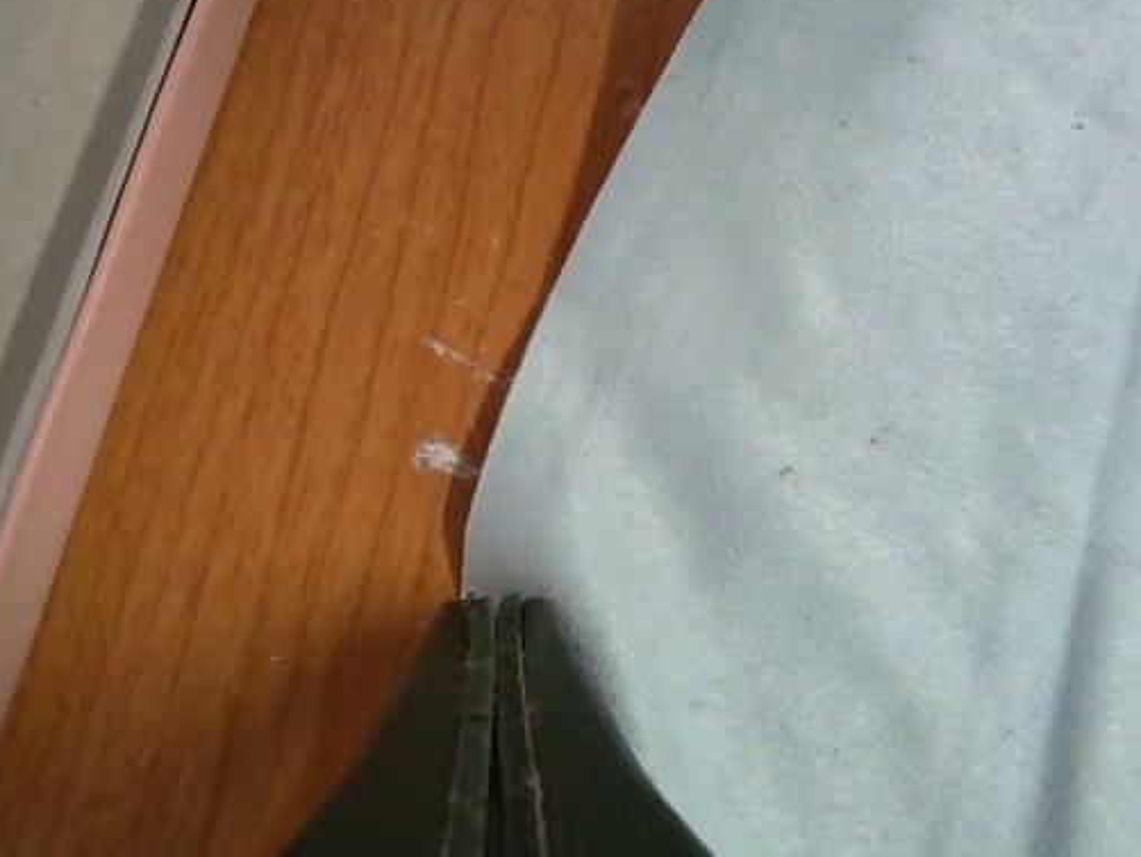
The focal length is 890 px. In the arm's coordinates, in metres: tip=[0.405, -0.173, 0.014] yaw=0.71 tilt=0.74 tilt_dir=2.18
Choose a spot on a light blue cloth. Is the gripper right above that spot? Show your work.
Light blue cloth: pixel (848, 471)
Spot straight below the gripper: (493, 658)
Gap right in the picture ≈ 0.042 m
Gap up in the picture ≈ 0.020 m
Picture right, in the arm's axes = (cos(yaw), sin(yaw)) = (cos(0.71), sin(0.71)) = (0.758, 0.652)
Picture up, in the arm's axes = (-sin(yaw), cos(yaw)) = (-0.652, 0.758)
Move = gap right * picture right + gap up * picture up = 0.042 * (0.758, 0.652) + 0.020 * (-0.652, 0.758) = (0.019, 0.043) m
New position = tip + move = (0.405, -0.173) + (0.019, 0.043) = (0.424, -0.130) m
Distance to move = sqrt(0.019^2 + 0.043^2) = 0.047 m
Lined up (within 0.02 m)? 0.047 >= 0.02, so no
